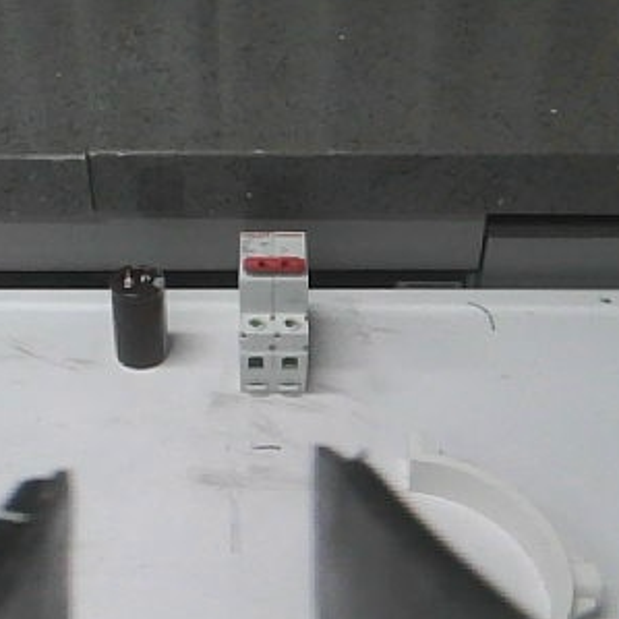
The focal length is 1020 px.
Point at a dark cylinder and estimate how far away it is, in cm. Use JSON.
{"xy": [137, 286], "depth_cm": 54.4}
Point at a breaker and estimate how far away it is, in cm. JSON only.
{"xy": [272, 270], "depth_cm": 51.5}
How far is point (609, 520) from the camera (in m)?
0.463
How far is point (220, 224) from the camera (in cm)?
60.0
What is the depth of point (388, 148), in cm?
55.7
